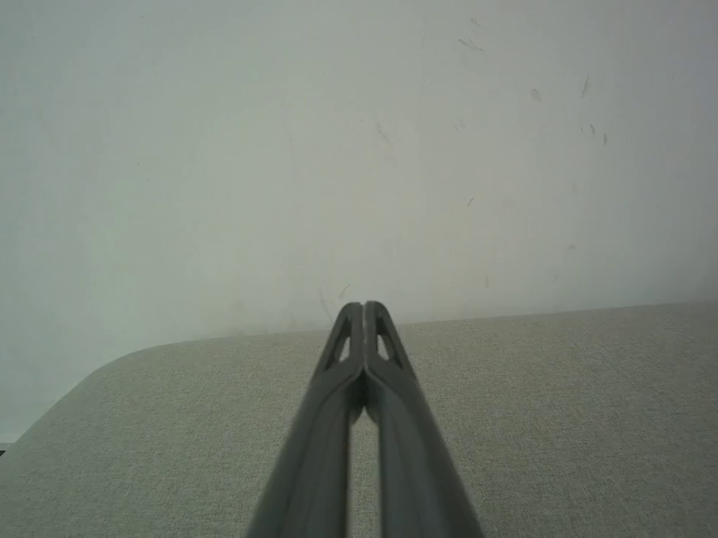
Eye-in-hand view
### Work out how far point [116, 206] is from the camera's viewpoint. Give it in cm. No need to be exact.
approximately 53 centimeters

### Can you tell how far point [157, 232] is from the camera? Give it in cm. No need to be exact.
approximately 56 centimeters

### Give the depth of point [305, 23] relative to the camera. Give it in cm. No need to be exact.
approximately 42 centimeters

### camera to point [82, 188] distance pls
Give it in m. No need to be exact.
approximately 0.52 meters

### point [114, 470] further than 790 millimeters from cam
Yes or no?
no

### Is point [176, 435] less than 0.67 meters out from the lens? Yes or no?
yes

